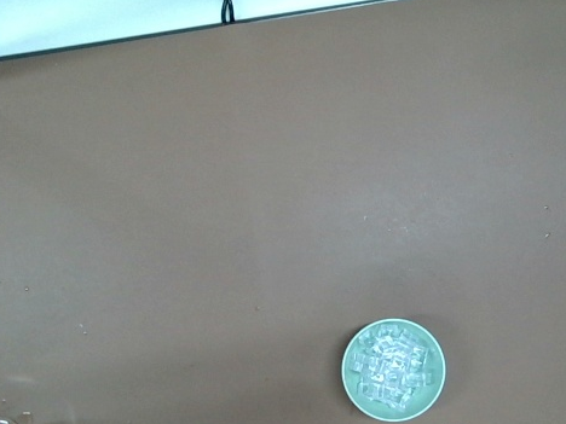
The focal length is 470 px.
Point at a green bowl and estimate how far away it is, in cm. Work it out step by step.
Location: (425, 395)
Edges: (341, 370), (445, 370)
Size in pixels = 445 - 341 = 104 px
Actual size ≈ 13.6 cm
Depth = focal length × actual size / size in pixels = 470 × 13.6 / 104 = 61.5 cm
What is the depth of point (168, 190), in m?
0.66
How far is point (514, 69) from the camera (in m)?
0.65
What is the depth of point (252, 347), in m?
0.66
